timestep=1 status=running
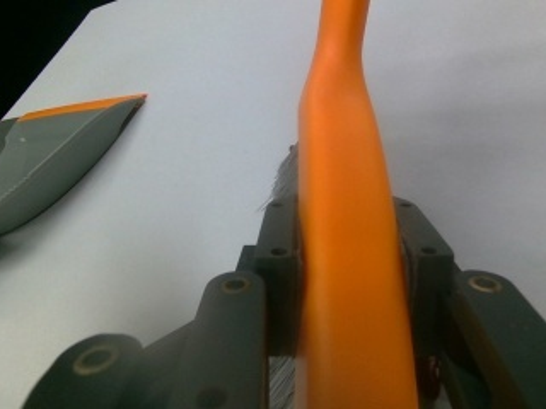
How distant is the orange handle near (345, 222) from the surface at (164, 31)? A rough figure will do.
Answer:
335 mm
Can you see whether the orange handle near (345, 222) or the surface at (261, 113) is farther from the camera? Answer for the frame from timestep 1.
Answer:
the surface at (261, 113)
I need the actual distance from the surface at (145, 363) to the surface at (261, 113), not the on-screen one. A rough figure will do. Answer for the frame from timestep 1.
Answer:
172 mm
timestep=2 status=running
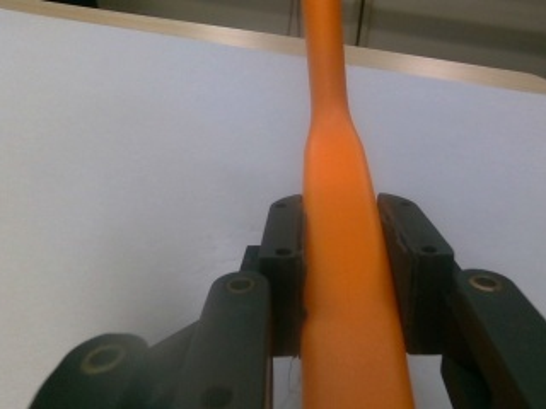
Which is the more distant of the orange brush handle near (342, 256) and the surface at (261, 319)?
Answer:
the orange brush handle near (342, 256)
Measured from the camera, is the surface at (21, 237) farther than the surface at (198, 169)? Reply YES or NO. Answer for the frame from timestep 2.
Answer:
NO
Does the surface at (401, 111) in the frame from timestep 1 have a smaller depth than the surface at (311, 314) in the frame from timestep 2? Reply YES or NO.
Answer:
NO
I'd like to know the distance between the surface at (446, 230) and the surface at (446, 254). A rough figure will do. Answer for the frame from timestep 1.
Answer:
61 mm
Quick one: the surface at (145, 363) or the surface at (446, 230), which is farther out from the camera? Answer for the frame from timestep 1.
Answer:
the surface at (446, 230)
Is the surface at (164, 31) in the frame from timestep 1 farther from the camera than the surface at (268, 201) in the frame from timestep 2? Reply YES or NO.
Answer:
YES
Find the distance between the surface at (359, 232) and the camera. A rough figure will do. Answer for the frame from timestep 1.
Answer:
79 mm
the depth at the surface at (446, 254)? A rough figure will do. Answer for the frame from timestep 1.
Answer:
71 mm
